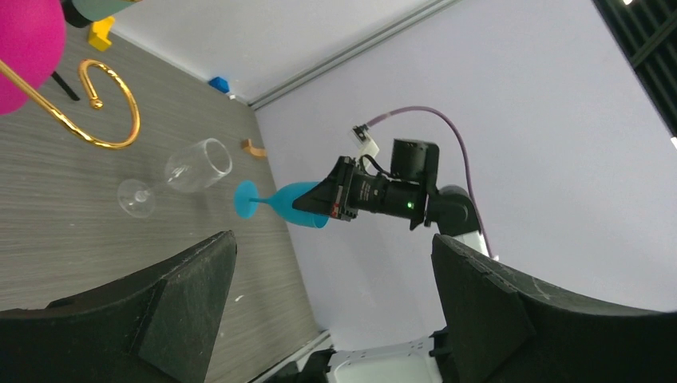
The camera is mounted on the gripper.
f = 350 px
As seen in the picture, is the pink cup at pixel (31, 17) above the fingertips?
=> Yes.
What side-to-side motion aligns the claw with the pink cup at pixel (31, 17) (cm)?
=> Probably 19.8 centimetres to the left.
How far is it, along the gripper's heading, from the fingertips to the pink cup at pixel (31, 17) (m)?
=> Still 0.151 metres.
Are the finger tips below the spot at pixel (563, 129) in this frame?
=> Yes.
